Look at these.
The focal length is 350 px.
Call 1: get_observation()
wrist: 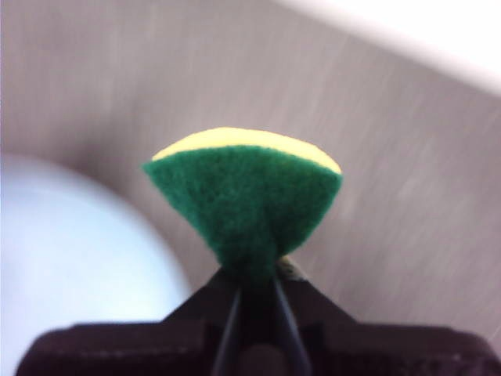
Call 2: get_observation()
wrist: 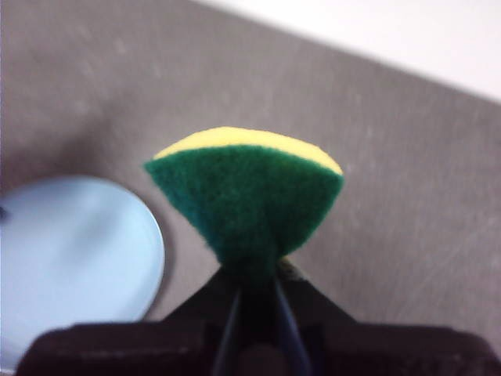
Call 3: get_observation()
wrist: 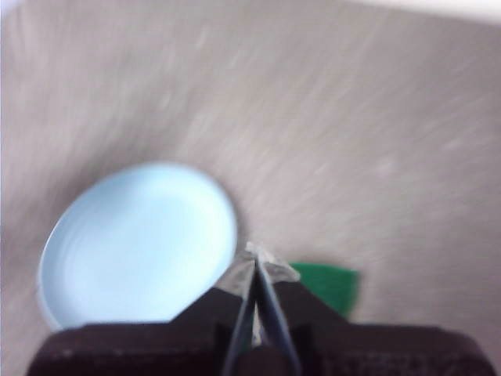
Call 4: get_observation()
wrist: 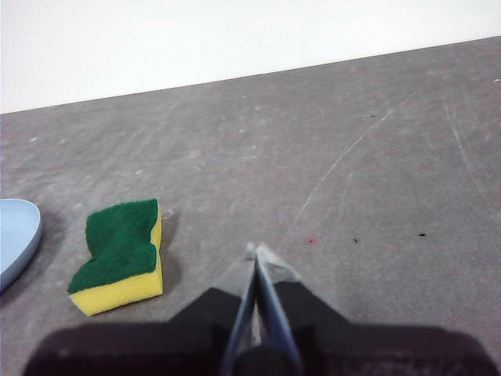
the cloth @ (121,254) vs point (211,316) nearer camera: Point (211,316).
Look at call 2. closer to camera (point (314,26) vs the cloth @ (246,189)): The cloth @ (246,189).
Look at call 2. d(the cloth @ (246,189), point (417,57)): 639 millimeters.
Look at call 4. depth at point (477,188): 322 millimeters.
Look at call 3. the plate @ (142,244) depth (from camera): 379 millimeters.
